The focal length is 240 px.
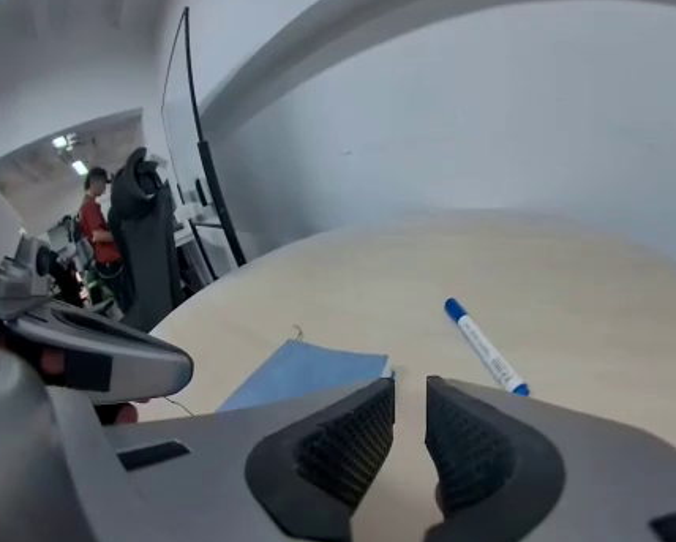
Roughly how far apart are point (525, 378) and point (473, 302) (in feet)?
0.42

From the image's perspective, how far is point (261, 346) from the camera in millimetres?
328

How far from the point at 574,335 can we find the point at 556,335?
0.064 ft

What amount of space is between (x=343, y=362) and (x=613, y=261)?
0.43 m

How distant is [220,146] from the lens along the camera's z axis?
1.64 m

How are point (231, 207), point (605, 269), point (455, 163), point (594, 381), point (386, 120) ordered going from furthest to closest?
point (231, 207)
point (386, 120)
point (455, 163)
point (605, 269)
point (594, 381)

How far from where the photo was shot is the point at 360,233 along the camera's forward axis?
0.69m

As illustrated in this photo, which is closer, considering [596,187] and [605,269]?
[605,269]

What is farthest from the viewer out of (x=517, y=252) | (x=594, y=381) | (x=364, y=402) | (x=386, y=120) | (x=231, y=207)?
(x=231, y=207)

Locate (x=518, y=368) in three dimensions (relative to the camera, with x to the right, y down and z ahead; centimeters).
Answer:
(15.6, 9.3, 16.6)

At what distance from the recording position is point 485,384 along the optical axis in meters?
0.17

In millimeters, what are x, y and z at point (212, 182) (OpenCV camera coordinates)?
(-481, -318, 863)

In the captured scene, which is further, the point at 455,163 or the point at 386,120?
the point at 386,120

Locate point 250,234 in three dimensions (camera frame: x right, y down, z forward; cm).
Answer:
(-68.3, -27.2, 187.5)

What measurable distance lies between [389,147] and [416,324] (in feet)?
2.31

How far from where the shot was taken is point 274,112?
1.10 metres

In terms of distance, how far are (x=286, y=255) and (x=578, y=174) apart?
0.83 metres

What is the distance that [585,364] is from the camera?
0.436ft

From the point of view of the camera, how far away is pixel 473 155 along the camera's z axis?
0.57 m

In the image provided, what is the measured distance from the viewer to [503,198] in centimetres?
56.4

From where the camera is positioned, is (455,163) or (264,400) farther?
(455,163)

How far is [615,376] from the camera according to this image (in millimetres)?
106

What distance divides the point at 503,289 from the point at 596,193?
495 mm
